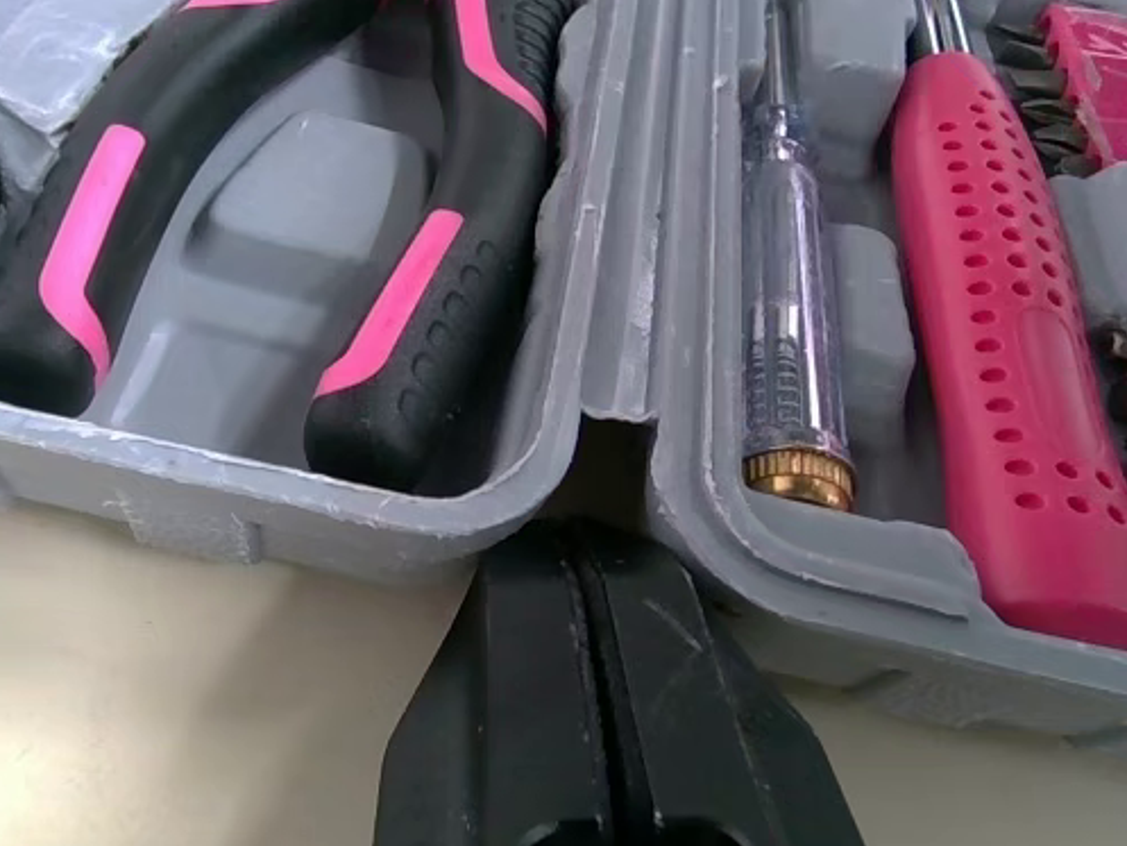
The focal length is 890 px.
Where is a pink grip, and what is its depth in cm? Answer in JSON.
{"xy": [1039, 509], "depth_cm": 8.8}
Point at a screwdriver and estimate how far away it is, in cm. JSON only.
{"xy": [799, 459], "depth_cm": 8.8}
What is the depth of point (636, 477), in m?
0.087
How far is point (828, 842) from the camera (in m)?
0.057
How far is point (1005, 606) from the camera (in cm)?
8.4
